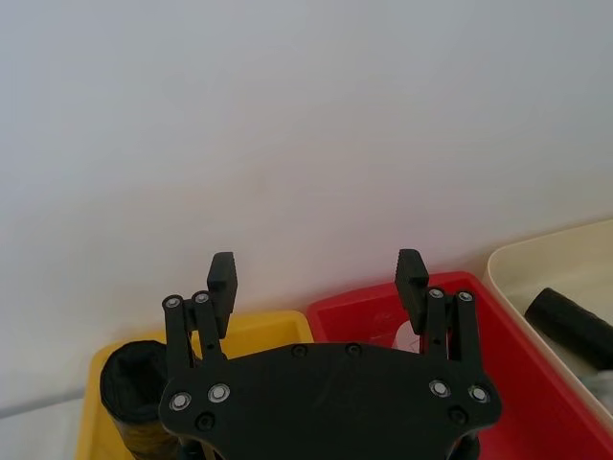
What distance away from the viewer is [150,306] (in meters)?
0.302

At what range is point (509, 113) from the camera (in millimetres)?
337

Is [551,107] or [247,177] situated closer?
[247,177]

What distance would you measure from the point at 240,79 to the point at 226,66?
0.011m

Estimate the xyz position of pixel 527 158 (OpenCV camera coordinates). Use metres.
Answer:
(0.228, -0.075, 0.384)

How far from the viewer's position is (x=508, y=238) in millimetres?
458

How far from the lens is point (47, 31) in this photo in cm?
18.2

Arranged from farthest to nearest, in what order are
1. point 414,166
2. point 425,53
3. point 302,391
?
point 414,166, point 425,53, point 302,391

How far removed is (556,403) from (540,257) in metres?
0.216

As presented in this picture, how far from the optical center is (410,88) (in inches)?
11.09

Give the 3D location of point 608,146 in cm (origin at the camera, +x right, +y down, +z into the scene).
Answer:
(35.0, -9.8, 43.1)

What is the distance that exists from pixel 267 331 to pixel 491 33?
30.4cm

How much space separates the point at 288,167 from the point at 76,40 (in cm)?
14.6

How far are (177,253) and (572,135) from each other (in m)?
0.409

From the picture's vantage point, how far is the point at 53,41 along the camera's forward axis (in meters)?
0.186

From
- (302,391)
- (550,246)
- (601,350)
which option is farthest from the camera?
(550,246)

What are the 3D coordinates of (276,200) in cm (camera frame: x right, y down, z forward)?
(-2.3, -2.4, 29.2)

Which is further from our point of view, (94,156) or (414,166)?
(414,166)

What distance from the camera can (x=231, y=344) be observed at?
343 mm

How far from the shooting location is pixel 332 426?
9.2 cm

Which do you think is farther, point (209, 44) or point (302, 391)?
point (209, 44)

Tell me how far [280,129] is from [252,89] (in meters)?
0.034

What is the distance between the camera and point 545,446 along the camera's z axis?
0.310m
